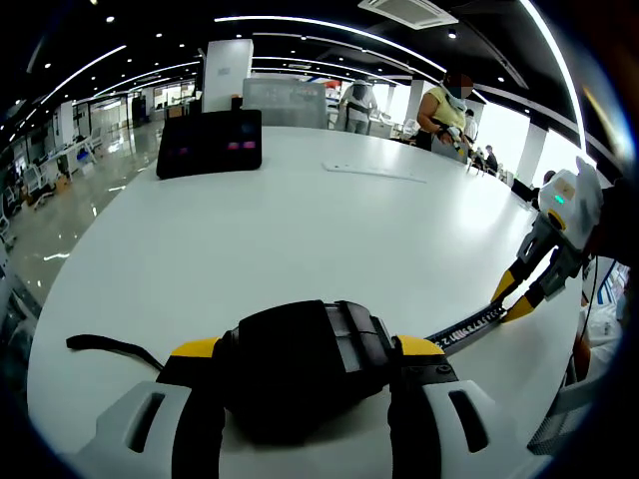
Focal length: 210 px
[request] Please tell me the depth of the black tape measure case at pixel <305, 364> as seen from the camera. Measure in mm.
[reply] About 64 millimeters from the camera.
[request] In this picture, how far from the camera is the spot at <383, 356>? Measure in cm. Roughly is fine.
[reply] About 7 centimeters.
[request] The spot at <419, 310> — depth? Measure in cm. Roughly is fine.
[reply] About 19 centimeters.
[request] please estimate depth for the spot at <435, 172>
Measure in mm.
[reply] About 693 millimeters.
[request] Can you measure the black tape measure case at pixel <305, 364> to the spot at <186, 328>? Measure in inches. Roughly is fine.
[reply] Roughly 5 inches.
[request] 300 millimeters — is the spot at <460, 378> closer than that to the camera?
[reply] yes
